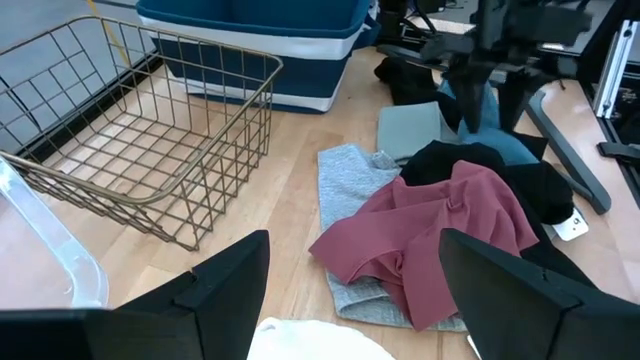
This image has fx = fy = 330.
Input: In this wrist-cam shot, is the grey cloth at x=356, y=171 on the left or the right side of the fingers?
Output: The answer is right.
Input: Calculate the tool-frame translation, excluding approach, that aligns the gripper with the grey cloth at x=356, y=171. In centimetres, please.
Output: Move 3cm to the right and 6cm down.
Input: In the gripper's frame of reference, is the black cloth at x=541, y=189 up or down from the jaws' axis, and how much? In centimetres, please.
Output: The gripper should go 6cm down.
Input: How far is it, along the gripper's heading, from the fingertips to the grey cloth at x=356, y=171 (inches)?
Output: Roughly 11in.
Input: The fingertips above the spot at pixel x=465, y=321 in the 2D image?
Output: Yes.
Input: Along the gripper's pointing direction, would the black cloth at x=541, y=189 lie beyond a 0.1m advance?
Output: Yes.
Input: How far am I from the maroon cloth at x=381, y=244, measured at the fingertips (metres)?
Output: roughly 0.18m
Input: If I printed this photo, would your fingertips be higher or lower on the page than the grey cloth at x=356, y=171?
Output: In the photo, the fingertips appear lower than the grey cloth at x=356, y=171.
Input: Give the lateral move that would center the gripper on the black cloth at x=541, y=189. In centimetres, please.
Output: Roughly 20cm to the right.
